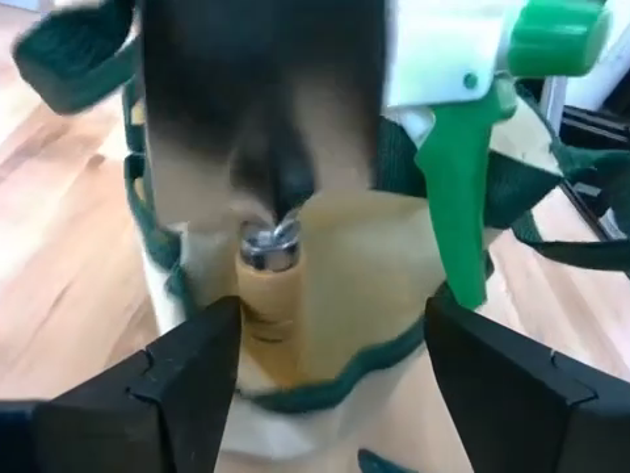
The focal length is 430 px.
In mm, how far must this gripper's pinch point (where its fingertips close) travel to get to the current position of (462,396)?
35

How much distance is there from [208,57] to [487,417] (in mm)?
80

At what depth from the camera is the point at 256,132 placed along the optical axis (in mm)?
76

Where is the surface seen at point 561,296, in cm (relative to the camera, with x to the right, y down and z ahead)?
(19.0, 4.6, 33.4)

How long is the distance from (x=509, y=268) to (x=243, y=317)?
292 mm

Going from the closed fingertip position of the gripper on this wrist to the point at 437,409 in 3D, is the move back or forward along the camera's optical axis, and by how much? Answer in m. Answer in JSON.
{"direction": "forward", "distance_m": 0.112}

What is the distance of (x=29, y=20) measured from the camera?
1.330 ft

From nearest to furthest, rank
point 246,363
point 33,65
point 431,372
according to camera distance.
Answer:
point 33,65 → point 246,363 → point 431,372

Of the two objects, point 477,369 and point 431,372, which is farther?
point 431,372

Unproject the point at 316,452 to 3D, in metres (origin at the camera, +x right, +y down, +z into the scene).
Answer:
(0.001, 0.093, 0.181)

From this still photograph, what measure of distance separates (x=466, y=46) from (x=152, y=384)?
81 millimetres

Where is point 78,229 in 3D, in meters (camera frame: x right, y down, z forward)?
(-0.136, -0.004, 0.236)

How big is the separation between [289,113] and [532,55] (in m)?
0.05

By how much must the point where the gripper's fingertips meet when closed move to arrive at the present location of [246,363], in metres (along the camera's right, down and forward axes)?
(-0.024, 0.014, 0.004)

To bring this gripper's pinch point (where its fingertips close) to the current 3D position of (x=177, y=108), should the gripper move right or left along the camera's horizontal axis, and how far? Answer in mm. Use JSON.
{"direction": "left", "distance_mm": 29}

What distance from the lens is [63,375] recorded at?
17.5 centimetres

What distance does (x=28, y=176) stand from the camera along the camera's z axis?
254 millimetres

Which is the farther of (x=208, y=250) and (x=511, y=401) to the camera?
(x=208, y=250)

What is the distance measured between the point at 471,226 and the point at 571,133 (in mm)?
645

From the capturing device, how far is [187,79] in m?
0.07

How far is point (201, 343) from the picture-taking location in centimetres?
7.6

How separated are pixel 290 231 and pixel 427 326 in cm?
4.4

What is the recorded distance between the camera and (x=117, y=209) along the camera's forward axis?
25.7cm

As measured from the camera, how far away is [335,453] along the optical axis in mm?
186

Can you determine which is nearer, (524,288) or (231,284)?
(231,284)

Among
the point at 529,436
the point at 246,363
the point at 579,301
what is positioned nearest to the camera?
the point at 529,436

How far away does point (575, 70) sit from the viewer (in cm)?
8.3
